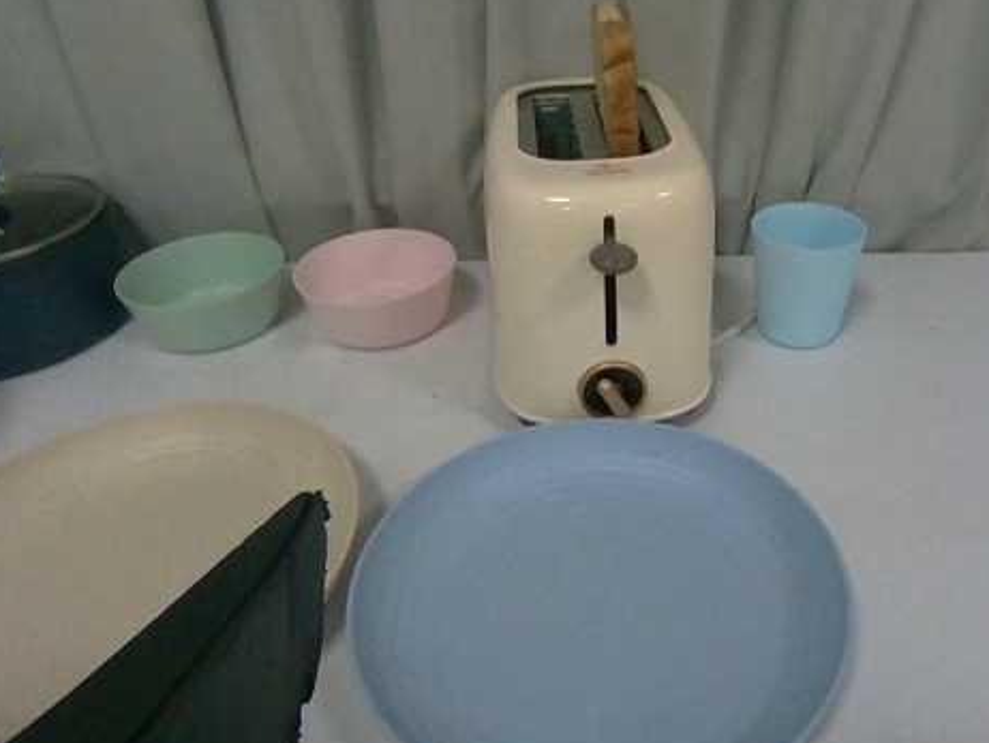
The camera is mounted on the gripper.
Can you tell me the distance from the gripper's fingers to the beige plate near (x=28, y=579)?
~44.6 centimeters
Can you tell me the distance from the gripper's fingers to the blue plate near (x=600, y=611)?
~32.5 centimeters
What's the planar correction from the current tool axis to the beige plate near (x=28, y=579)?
28.2 centimeters to the left, 26.3 centimeters down
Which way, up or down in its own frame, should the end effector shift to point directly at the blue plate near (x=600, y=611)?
down
